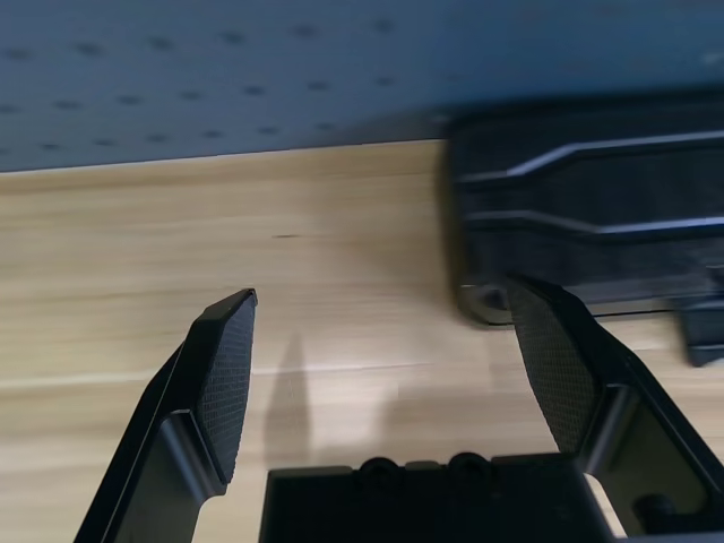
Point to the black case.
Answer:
(589,226)

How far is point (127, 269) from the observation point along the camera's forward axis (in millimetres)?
205

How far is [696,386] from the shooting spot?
0.190 m

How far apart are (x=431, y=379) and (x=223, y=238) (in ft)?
0.377

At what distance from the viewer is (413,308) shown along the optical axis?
0.657ft

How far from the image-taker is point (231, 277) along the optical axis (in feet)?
0.668

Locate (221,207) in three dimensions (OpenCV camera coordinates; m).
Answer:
(-0.065, -0.031, 0.214)

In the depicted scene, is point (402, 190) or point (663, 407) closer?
point (663, 407)

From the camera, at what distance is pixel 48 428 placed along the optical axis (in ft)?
0.609

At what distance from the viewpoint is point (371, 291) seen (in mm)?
202

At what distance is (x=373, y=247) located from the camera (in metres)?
0.210

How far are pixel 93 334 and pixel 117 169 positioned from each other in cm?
8.6

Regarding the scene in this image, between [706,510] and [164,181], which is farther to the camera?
[164,181]

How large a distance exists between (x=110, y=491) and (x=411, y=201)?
17.7cm

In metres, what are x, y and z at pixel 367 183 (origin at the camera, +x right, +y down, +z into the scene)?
(0.006, -0.043, 0.219)

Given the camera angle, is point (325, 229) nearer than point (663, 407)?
No

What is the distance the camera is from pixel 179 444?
0.082 meters
